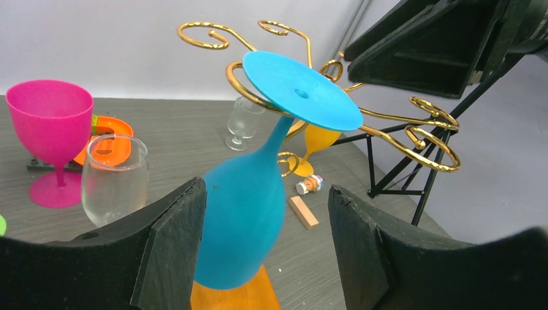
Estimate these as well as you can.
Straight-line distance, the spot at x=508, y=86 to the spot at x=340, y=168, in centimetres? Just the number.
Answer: 43.1
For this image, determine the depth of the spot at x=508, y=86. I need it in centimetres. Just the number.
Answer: 64.2
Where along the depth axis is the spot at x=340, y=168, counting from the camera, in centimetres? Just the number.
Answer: 78.3
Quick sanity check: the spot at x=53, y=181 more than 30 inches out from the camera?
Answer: No.
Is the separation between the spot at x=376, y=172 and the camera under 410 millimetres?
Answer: No.
